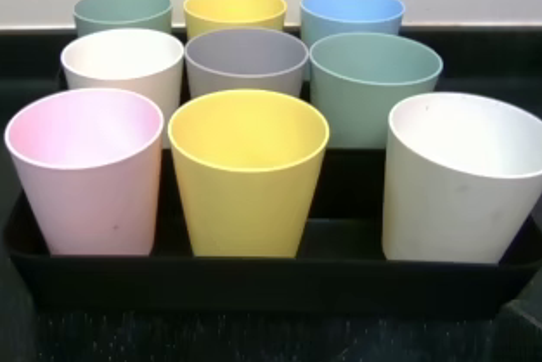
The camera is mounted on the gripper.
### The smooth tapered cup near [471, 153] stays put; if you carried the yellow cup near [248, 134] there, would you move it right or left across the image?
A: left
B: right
B

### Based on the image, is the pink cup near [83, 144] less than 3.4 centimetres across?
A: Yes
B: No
B

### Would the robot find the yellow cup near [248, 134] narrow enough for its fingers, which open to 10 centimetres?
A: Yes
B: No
A

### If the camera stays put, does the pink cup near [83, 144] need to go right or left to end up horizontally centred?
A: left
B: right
B

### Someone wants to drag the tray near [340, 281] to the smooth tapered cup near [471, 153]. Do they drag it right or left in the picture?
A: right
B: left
A

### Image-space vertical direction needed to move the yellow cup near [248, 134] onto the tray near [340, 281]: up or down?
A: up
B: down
B

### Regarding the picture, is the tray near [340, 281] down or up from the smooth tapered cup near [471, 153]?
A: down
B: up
A

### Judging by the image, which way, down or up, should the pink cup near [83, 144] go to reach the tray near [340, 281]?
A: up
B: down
B

